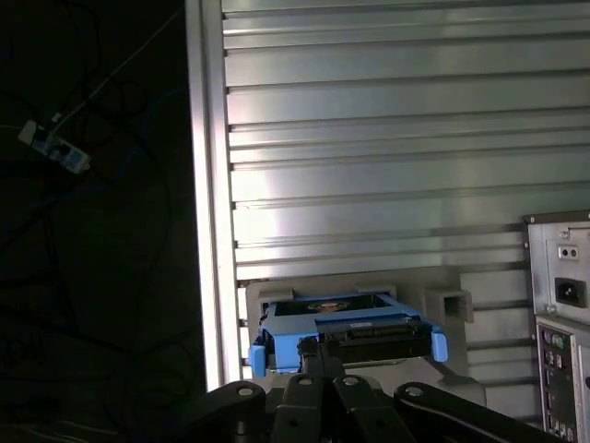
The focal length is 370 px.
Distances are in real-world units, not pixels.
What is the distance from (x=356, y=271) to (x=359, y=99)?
178mm

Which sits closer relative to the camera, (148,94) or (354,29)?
(354,29)

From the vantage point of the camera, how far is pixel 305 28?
378 millimetres

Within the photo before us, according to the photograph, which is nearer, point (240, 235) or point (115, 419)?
point (240, 235)

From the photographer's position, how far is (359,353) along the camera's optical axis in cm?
21.7

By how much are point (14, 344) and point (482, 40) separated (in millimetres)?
1470

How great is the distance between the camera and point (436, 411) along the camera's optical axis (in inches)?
3.98

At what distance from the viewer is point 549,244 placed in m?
0.356

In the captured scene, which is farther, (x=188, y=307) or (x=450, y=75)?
(x=188, y=307)

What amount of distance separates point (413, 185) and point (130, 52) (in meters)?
1.201

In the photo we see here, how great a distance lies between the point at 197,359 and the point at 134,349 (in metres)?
0.209

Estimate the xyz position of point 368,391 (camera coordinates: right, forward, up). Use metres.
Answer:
(0.022, 0.108, -0.049)

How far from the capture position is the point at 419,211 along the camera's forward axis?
0.375 m

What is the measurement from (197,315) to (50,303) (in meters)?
0.476

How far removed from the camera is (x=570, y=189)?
1.244ft

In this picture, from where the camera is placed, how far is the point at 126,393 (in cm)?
117.6

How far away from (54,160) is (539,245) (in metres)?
1.320

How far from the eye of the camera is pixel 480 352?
1.221ft

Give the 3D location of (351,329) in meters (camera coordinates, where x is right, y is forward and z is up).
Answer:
(0.034, 0.222, -0.063)

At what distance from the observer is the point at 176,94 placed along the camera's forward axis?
1212 millimetres

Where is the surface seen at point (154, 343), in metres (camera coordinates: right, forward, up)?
(-0.458, 1.181, -0.383)
